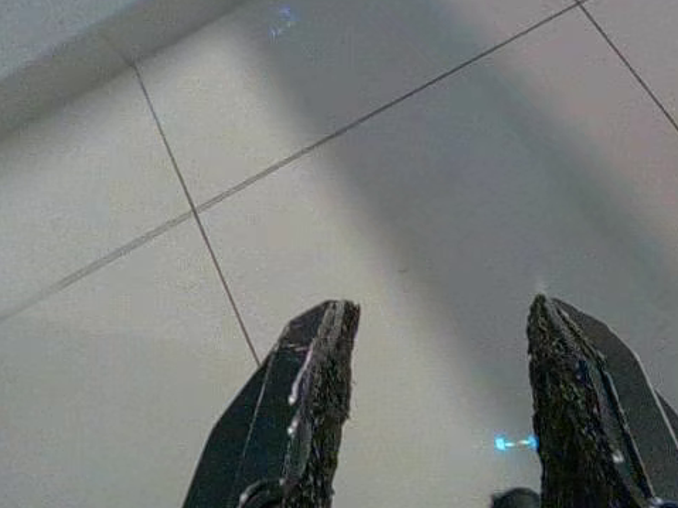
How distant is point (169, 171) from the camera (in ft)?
2.667

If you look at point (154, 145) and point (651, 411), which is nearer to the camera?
point (651, 411)

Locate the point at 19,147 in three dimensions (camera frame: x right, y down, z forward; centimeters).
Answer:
(-48.8, -16.3, 89.1)

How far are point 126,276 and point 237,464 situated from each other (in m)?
0.758

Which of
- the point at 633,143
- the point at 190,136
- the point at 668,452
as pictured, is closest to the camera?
the point at 668,452

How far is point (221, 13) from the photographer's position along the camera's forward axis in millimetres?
857

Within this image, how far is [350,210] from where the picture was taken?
2.420 ft

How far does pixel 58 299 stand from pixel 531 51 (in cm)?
70.5

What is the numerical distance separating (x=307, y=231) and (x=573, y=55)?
0.402 m

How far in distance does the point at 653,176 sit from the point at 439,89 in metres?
0.281

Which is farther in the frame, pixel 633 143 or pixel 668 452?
pixel 633 143

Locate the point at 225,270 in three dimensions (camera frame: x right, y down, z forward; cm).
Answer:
(-14.5, 2.1, 75.2)

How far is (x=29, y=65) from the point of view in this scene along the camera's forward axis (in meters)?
0.797

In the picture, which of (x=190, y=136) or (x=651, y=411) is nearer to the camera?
(x=651, y=411)

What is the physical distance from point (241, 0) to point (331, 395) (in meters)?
0.871

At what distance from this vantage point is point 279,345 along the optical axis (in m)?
0.096

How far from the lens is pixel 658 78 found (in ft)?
2.171

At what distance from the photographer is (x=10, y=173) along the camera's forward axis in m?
0.880

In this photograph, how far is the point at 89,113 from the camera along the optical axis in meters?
0.876

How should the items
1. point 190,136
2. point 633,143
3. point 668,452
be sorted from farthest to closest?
point 190,136 → point 633,143 → point 668,452

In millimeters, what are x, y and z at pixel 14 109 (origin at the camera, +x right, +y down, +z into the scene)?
(-478, -214, 859)

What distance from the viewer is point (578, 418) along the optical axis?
0.082m

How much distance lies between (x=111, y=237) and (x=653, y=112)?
71.3 cm
